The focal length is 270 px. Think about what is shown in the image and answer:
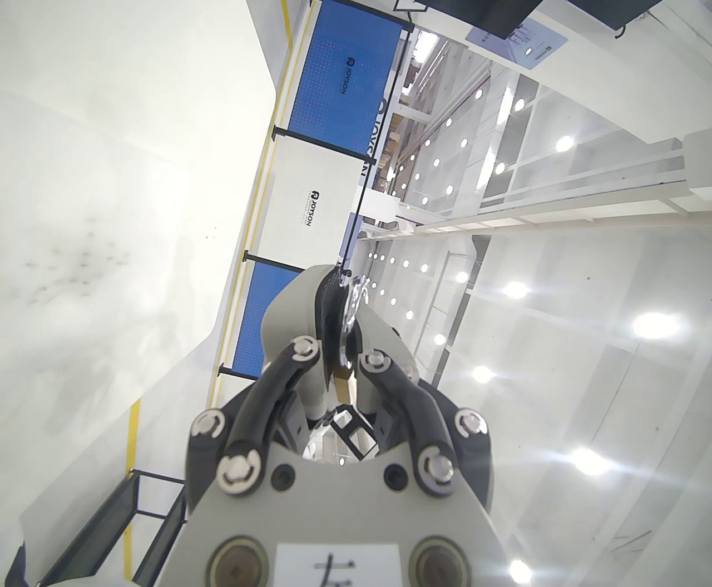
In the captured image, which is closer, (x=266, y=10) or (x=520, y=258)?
(x=266, y=10)

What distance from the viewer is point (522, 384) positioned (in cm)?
744.3

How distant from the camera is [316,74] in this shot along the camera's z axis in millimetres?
2759

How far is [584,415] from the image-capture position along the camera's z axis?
602.9cm

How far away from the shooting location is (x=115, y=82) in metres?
0.194

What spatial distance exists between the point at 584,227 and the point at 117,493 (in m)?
9.490

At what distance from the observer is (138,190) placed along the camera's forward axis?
264mm

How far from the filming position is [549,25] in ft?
6.642

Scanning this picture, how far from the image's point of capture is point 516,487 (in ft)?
22.057

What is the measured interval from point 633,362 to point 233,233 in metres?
8.227

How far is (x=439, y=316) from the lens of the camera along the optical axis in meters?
10.114

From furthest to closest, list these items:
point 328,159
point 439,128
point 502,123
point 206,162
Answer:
1. point 439,128
2. point 502,123
3. point 328,159
4. point 206,162

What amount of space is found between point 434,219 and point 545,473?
857.7 centimetres

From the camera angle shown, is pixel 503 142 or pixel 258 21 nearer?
pixel 258 21

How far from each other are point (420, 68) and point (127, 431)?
556.49 inches

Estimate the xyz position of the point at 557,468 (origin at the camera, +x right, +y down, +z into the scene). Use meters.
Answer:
(5.334, 4.400, 6.308)

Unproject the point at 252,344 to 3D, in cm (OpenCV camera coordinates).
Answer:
(-123.1, 66.3, 347.9)

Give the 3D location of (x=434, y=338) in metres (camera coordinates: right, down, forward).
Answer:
(3.386, 1.670, 10.127)

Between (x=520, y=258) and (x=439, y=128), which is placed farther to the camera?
(x=439, y=128)

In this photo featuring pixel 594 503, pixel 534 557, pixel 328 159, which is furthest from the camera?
pixel 534 557

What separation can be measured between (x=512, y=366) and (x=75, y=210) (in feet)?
30.944

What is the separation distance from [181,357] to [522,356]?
905.2cm

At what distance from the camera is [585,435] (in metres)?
5.942
